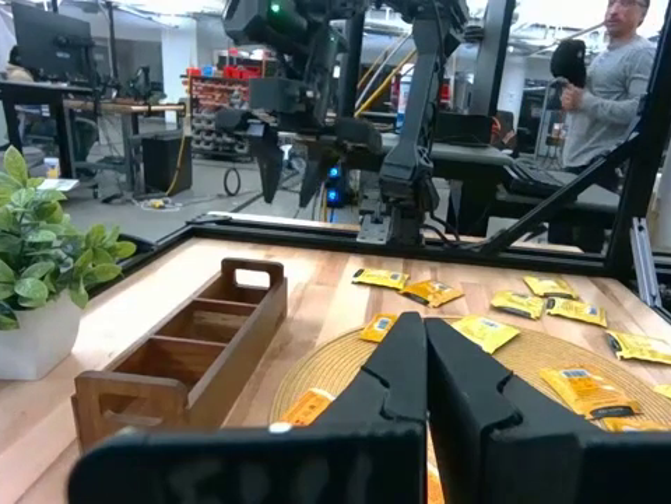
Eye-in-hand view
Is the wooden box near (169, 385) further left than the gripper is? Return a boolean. True
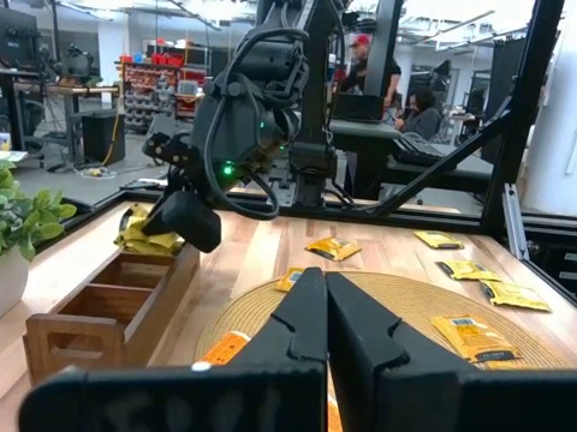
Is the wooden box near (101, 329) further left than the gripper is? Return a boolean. True
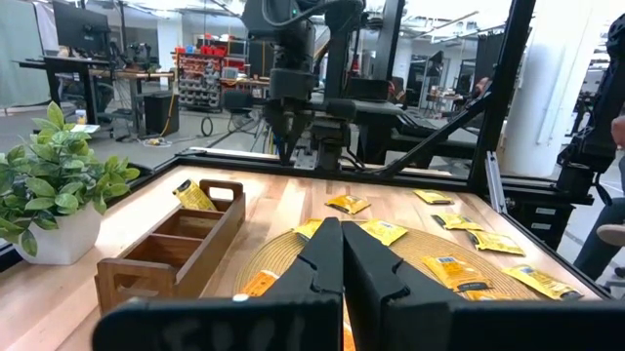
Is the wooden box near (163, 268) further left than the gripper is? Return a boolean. True
